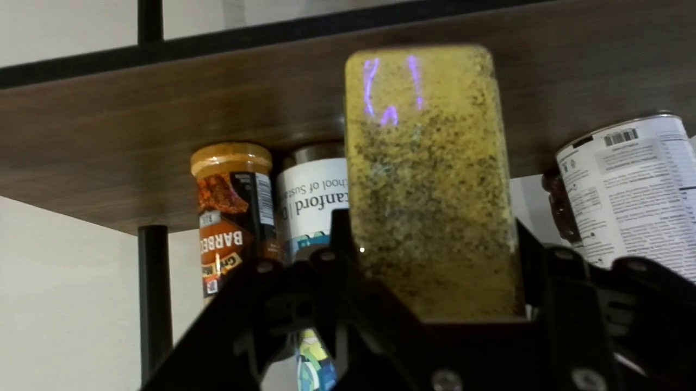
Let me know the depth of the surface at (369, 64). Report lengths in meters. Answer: Approximately 0.142 m.
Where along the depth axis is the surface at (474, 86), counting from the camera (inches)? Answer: It's roughly 5.5 in from the lens.
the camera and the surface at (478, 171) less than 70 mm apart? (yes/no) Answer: no
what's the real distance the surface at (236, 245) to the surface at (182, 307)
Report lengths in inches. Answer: Estimated: 14.0 in.
